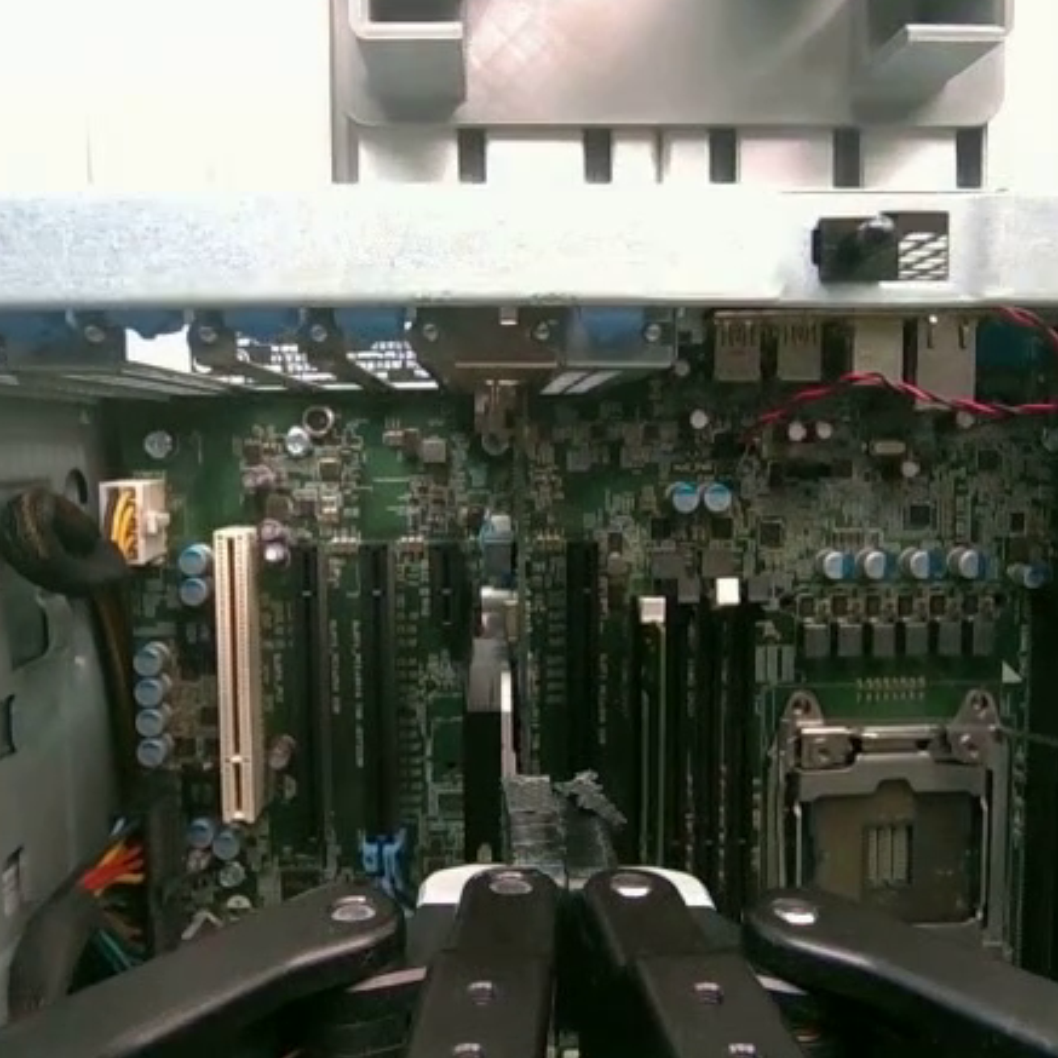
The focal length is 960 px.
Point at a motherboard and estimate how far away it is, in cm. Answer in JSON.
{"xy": [729, 587], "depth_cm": 27.1}
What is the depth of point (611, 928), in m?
0.099
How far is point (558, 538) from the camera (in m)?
0.287
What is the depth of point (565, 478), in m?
0.287
